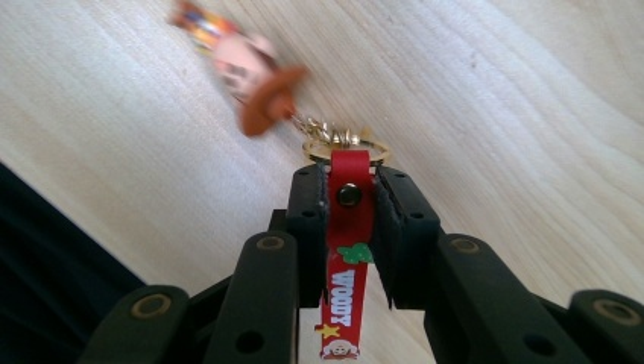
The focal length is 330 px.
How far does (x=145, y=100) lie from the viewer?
171 mm

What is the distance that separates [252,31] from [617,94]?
0.626 ft

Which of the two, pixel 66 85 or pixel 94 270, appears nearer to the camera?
pixel 66 85

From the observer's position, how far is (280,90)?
15.3 centimetres

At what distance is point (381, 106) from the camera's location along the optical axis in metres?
0.173

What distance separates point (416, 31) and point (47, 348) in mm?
328

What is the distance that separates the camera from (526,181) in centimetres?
18.5

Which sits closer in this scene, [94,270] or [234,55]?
[234,55]

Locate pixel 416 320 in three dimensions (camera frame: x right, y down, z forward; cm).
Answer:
(6.1, 8.9, 20.9)

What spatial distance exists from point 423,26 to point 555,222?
0.447 ft

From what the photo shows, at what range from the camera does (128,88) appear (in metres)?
0.170

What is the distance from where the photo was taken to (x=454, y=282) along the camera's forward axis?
0.062m

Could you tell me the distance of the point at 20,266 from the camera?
21.7 cm

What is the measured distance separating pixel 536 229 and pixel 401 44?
0.133m

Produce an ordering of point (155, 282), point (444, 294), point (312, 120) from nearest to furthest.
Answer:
point (444, 294) → point (312, 120) → point (155, 282)

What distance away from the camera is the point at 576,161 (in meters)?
0.182

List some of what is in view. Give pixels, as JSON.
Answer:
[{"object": "gold ring", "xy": [345, 143]}]

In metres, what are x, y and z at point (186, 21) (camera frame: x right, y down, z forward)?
(-0.066, -0.078, 0.160)
